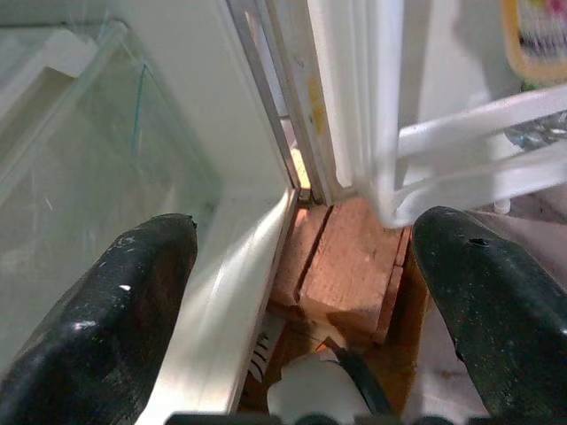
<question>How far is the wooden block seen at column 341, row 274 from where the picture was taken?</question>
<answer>16.7 inches.</answer>
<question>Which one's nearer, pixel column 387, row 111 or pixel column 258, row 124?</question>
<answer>Pixel column 387, row 111.</answer>
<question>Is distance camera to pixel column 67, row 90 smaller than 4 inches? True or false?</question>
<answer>False.</answer>
